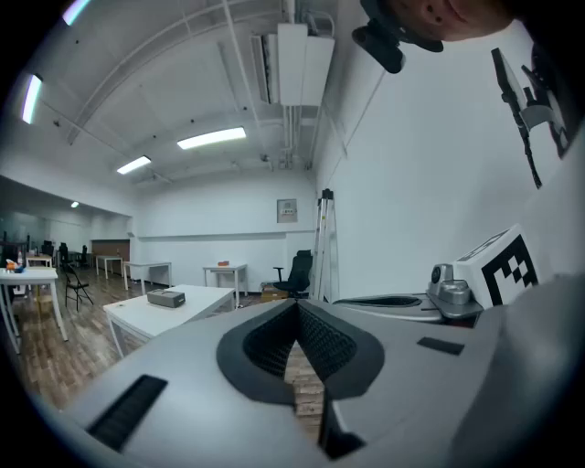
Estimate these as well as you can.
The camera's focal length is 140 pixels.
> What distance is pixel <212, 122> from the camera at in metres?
1.90 metres
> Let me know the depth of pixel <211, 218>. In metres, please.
3.06 metres
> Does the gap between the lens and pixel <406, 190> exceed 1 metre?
nope
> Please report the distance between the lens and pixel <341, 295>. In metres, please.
1.73 metres
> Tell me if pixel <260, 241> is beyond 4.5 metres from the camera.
nope
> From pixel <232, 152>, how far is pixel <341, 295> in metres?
3.53 metres
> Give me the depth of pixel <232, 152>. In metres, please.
2.75 metres
